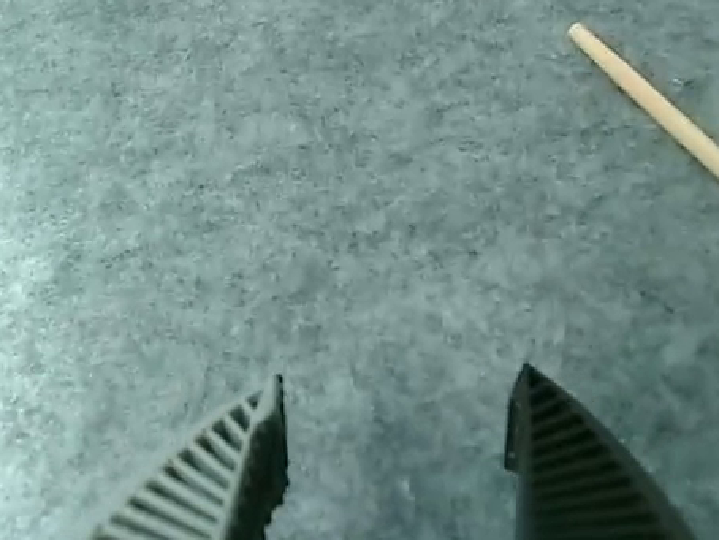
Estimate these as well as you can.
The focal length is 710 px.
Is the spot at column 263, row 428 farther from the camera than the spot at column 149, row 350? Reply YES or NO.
NO.
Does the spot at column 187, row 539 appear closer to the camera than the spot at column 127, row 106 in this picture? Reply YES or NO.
YES.
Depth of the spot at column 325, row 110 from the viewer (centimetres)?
~19.0 cm.
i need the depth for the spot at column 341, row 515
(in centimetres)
~14.8 cm.
